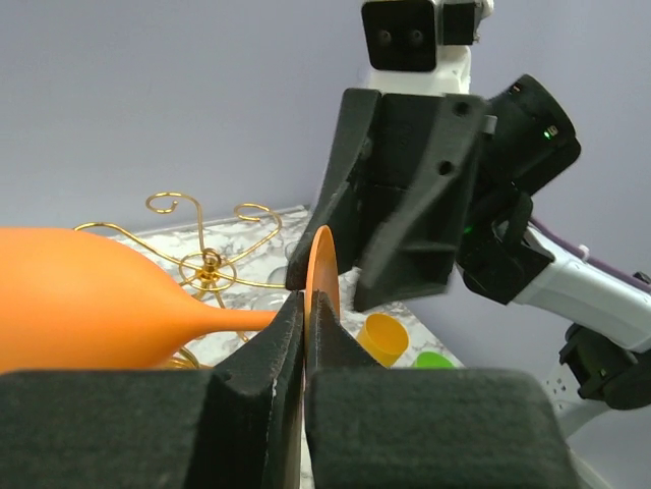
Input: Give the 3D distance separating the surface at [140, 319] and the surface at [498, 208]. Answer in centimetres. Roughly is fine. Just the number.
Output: 25
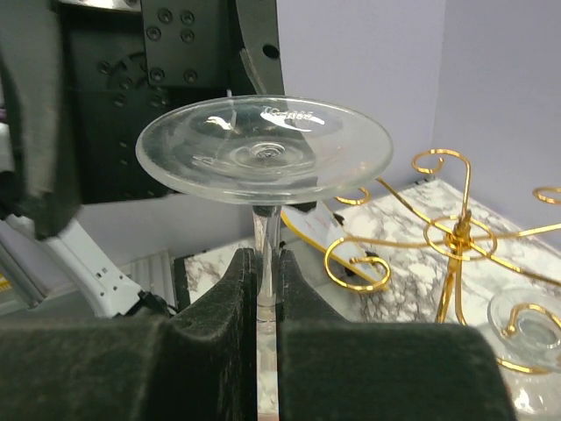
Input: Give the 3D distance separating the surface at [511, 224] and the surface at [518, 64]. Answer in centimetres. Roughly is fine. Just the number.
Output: 33
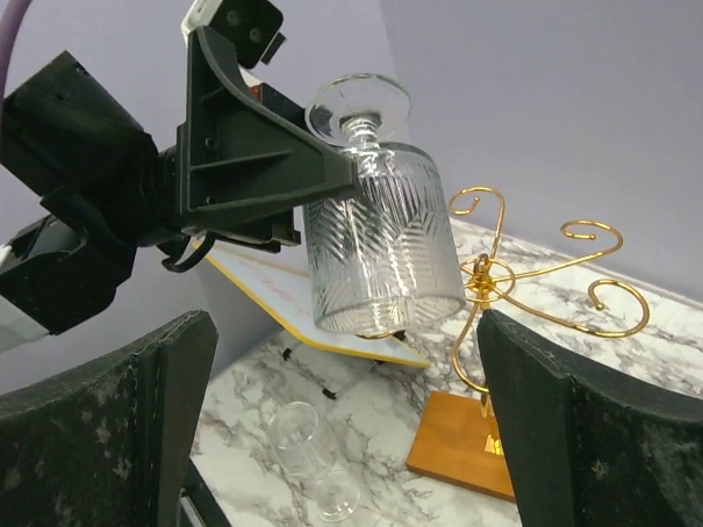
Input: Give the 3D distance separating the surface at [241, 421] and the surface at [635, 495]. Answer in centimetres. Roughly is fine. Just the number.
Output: 75
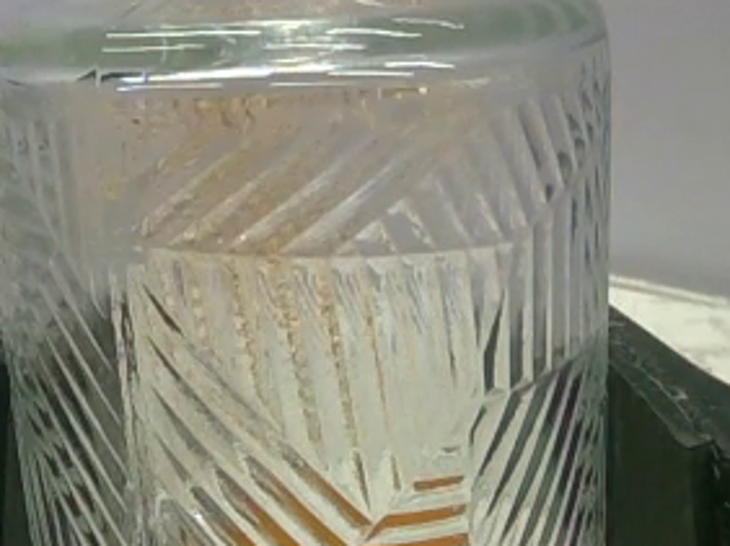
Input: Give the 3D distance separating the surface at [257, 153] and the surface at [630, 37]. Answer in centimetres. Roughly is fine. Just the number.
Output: 65
